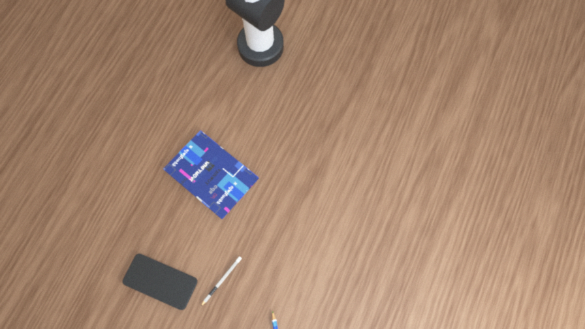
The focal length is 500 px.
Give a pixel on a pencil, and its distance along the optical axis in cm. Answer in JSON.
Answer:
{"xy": [221, 280], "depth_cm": 104.0}

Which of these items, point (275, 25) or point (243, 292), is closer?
point (243, 292)

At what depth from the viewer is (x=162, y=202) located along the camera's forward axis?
1104mm

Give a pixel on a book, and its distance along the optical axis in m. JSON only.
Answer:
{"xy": [211, 174], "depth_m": 1.114}

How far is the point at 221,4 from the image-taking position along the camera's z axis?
4.188 ft

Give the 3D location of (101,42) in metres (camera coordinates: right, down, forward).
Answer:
(-0.480, -0.307, 1.243)

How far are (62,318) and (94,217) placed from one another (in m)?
0.217

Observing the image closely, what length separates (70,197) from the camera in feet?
3.643

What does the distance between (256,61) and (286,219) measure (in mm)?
387

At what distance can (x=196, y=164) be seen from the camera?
1.122 meters

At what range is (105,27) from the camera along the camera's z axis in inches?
49.53

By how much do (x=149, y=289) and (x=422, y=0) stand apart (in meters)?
0.961

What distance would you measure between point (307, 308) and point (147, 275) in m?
0.343

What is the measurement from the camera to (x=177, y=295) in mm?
1029

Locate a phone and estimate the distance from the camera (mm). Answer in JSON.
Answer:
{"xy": [160, 281], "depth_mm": 1039}

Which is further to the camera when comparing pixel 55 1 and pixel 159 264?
pixel 55 1

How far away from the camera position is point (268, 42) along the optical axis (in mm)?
1166

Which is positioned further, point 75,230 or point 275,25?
point 275,25

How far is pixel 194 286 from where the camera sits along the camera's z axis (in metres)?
1.035

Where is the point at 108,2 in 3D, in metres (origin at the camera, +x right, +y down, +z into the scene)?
(-0.476, -0.420, 1.283)
